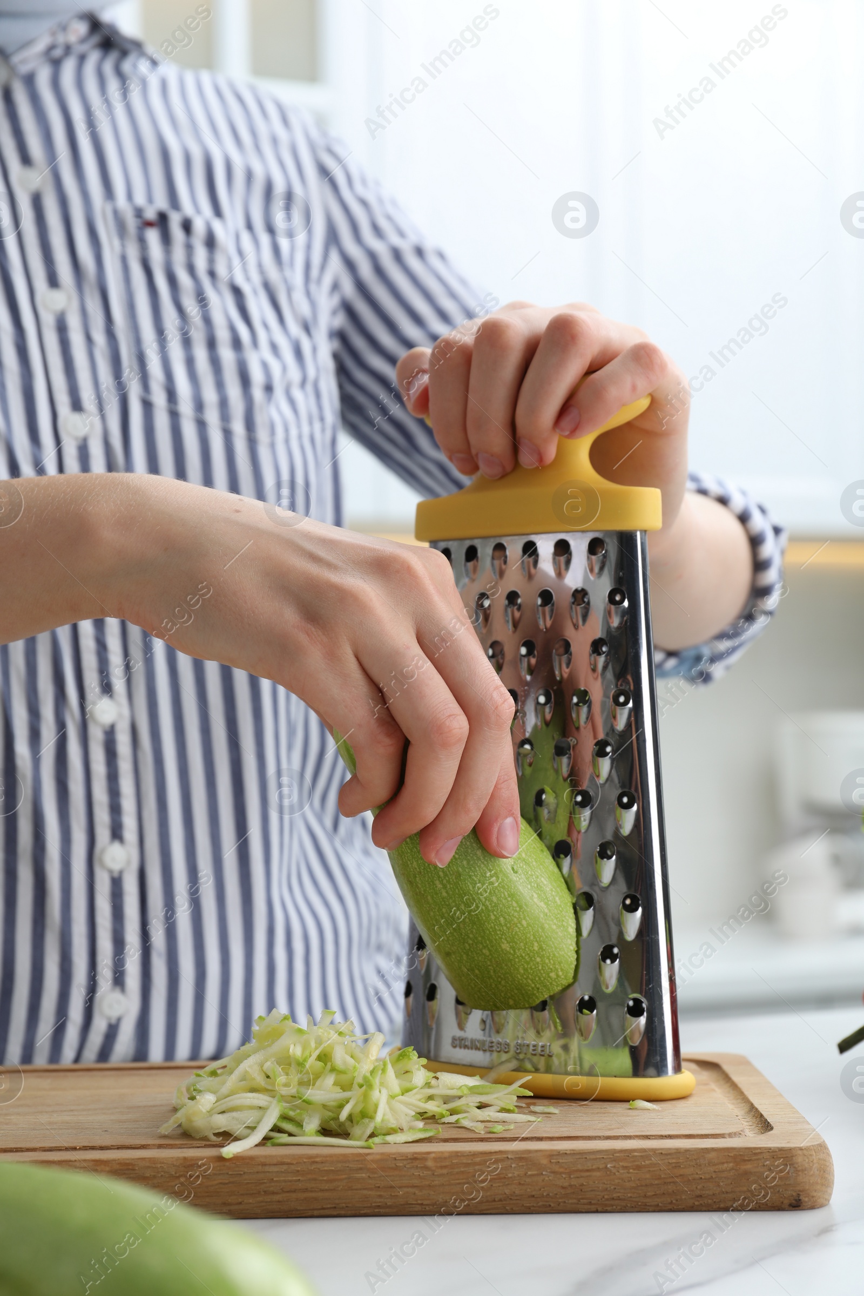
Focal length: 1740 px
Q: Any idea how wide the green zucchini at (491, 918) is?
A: That'd be about 5.0 cm.
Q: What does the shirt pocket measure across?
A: It measures about 8.9 cm.
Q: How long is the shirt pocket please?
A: It's 13.7 cm long.
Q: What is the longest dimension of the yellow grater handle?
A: Around 8.4 cm long.
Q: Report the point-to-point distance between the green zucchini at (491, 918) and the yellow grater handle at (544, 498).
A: It's about 14.4 cm.
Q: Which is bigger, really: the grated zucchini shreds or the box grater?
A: In real life, the box grater.
